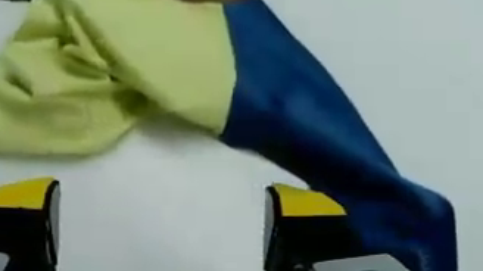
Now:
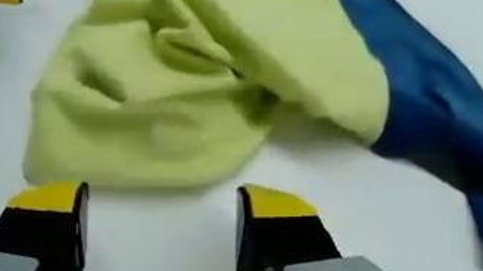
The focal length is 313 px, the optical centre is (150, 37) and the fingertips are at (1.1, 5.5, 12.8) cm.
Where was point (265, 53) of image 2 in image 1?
[131, 65]
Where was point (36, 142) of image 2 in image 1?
out of view
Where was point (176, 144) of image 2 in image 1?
[67, 126]
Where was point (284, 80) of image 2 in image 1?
[143, 84]
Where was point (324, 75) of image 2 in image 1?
[178, 81]
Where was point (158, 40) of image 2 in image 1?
[62, 53]
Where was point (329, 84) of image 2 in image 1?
[179, 88]
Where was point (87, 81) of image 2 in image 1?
[11, 81]
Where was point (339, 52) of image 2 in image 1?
[202, 63]
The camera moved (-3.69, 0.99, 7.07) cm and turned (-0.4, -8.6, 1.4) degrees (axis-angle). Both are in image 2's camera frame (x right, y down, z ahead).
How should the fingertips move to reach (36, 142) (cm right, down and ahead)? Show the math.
Match in image 1: out of view, so can't triangulate
Depth ≈ 16.8 cm
Right of the camera ≈ -6.8 cm
Down from the camera ≈ 6.2 cm
From the fingertips = (right, down, depth) - fingertips = (-6.8, 6.2, 16.8) - (1.1, 5.5, 12.8) = (-7.9, 0.7, 4.0) cm
Is that point where the fingertips would close? no
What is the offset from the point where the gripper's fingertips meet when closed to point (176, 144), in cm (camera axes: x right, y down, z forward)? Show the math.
Match in image 1: (67, 126)
Lens distortion: too large to triangulate
Depth ≈ 14.6 cm
Right of the camera ≈ 1.2 cm
Down from the camera ≈ 5.3 cm
From the fingertips = (right, down, depth) - fingertips = (1.2, 5.3, 14.6) - (1.1, 5.5, 12.8) = (0.1, -0.2, 1.8) cm
Is that point where the fingertips would close? no
